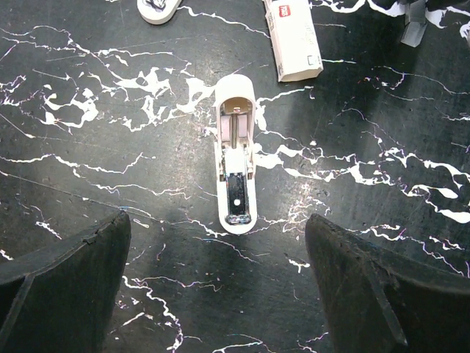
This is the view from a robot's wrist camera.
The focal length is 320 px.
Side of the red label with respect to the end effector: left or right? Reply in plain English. To bring the tool in line with the red label, nudge it right.
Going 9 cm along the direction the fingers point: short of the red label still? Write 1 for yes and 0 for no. 1
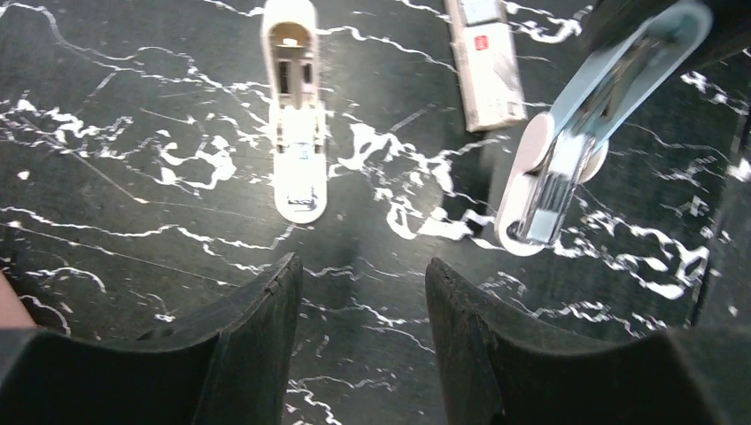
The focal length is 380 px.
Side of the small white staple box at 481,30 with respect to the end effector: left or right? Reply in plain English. To bring the tool in line with the small white staple box, nudge it right.
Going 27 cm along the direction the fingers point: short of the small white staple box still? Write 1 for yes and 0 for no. 0
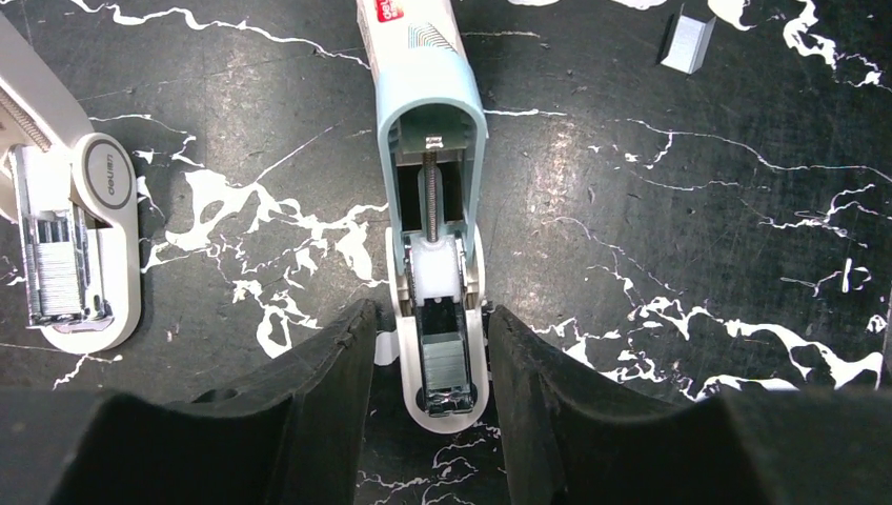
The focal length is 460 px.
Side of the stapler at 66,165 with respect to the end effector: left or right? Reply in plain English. To bring the tool in line with the stapler at 66,165, nudge it left.
